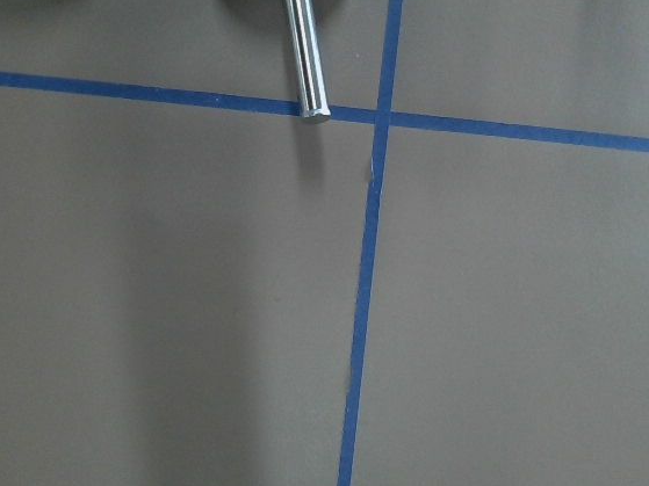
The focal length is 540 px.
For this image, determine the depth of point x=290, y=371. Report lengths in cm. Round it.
roughly 39cm
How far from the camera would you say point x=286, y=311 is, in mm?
roughly 391mm
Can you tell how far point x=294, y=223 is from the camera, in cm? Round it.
roughly 39cm
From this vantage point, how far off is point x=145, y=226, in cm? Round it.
roughly 39cm
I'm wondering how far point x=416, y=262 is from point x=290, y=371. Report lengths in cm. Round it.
roughly 12cm
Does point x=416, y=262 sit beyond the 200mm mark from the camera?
yes
